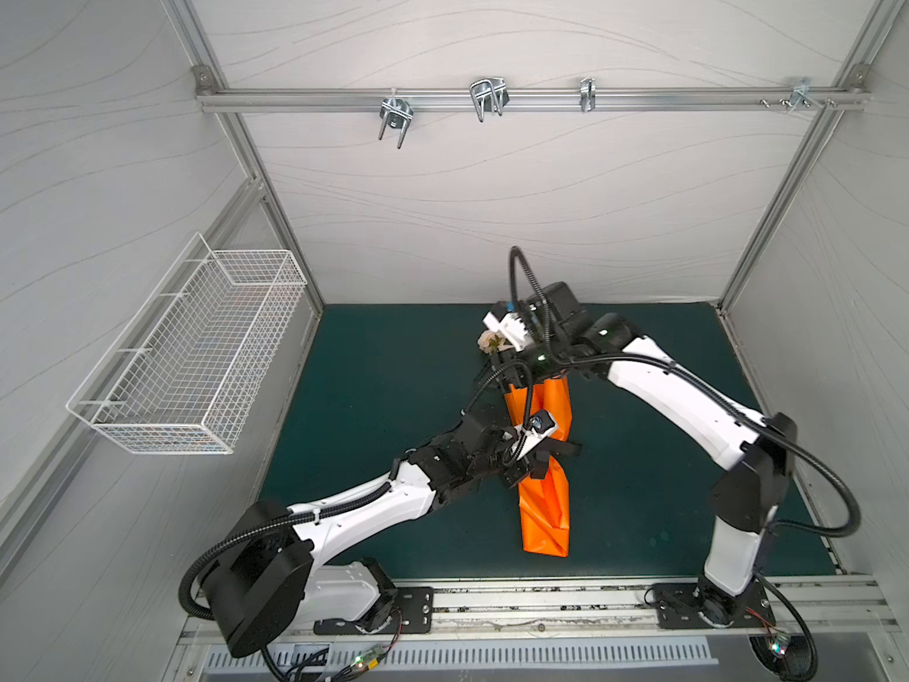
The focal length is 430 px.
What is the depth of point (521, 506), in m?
0.788
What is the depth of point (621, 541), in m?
0.829
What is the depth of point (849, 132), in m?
0.854
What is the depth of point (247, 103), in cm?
80.3
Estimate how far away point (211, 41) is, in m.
0.771
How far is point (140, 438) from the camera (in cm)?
57.2
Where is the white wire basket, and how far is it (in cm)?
(187, 373), 69.6 cm
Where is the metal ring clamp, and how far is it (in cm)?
(587, 101), 79.8 cm
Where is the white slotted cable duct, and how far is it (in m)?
(308, 660), 0.727 m
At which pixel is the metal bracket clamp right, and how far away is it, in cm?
(800, 94), 78.3 cm
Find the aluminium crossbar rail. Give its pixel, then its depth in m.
(210, 100), 0.787 m
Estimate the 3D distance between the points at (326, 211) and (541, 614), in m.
0.974
